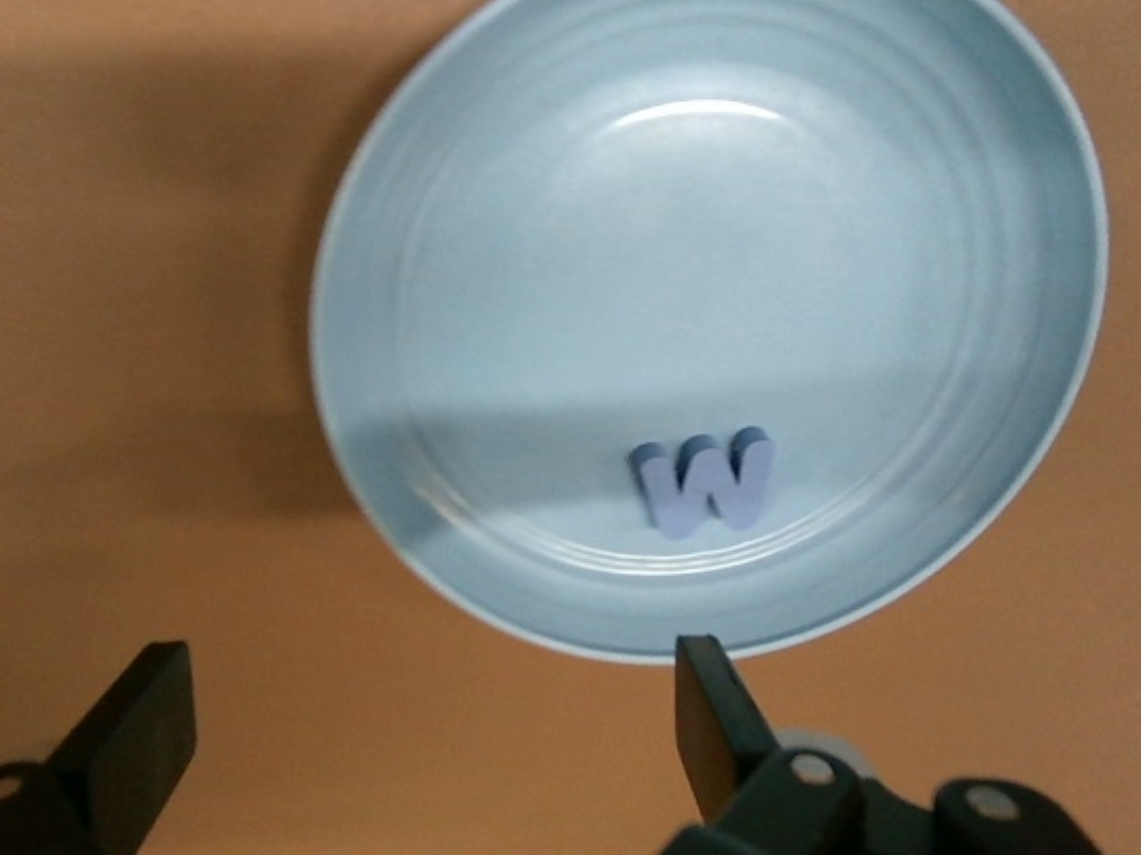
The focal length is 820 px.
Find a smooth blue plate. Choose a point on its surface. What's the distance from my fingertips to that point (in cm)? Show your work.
Where the fingertips would meet: pixel (435, 649), depth ≈ 16.4 cm
Smooth blue plate: pixel (741, 172), depth ≈ 20.8 cm
Forward = object depth - fingertip depth = 20.8 - 16.4 = 4.4 cm
Right of the fingertips ≈ 7.5 cm
Down from the fingertips ≈ -10.5 cm
Total distance = sqrt(forward^2 + right^2 + down^2) = sqrt(4.4^2 + 7.5^2 + (-10.5)^2) = 13.6 cm
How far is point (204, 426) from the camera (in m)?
0.23
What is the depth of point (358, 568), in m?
0.25
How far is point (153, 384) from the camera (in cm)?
22.7
